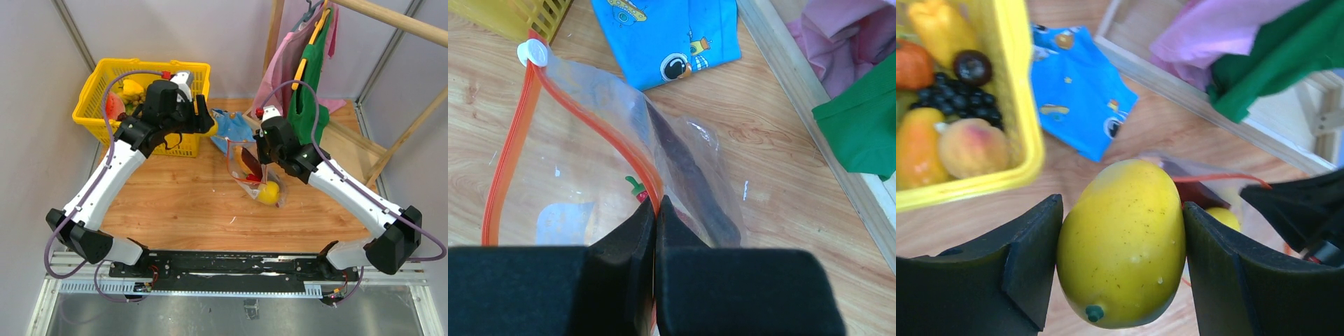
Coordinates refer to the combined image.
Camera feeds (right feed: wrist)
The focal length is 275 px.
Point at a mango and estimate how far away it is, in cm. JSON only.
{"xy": [1121, 242], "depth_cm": 10.5}
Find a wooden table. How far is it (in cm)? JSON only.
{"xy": [966, 224], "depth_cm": 39.9}
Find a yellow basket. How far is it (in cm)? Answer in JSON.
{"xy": [1018, 91], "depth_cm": 21.5}
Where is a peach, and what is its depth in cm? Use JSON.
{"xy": [973, 147], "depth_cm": 31.2}
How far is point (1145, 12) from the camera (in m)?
0.549
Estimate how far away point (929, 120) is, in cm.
35.7
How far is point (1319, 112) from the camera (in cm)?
65.8
